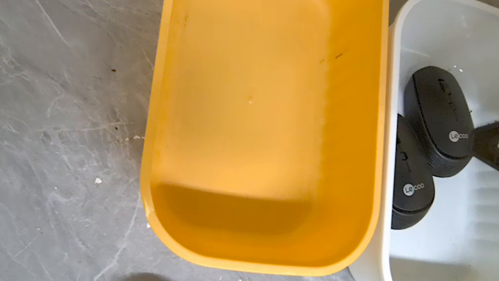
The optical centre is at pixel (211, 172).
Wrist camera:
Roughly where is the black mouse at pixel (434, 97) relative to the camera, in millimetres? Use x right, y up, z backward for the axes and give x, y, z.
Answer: (188, 56, -283)
